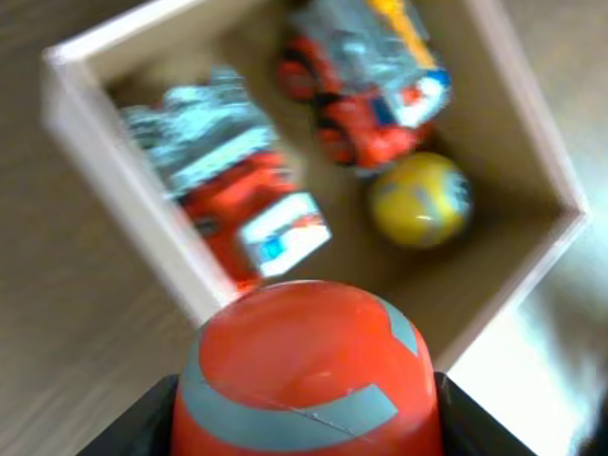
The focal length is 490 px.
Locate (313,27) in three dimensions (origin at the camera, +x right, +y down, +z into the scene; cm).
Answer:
(0.5, -10.3, 25.1)

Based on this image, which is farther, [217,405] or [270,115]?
[270,115]

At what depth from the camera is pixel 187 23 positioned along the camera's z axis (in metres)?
0.20

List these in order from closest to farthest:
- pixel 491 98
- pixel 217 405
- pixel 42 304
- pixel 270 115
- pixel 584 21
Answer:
1. pixel 217 405
2. pixel 42 304
3. pixel 491 98
4. pixel 270 115
5. pixel 584 21

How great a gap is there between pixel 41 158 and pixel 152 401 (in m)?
0.19

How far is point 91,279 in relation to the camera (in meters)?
0.24

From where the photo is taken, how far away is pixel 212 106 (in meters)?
0.21

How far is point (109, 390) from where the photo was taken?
244 mm

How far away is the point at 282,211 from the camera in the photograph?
0.20 metres

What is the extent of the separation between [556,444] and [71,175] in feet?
1.37

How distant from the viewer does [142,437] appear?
0.230 ft

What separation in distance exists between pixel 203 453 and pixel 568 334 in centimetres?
41.8

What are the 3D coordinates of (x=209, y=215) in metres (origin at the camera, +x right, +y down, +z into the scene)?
(-0.039, -0.005, 0.204)

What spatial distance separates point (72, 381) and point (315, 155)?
180mm

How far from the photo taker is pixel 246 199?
20.4cm

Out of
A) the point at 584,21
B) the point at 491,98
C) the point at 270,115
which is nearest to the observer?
the point at 491,98

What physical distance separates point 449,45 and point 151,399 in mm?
245

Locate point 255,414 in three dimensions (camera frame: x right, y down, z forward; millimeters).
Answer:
(-7, 28, 73)

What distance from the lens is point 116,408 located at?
0.24 metres

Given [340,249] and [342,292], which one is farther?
[340,249]

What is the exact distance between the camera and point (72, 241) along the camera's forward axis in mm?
238

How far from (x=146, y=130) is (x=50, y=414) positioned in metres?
0.14

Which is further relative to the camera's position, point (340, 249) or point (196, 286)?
point (340, 249)
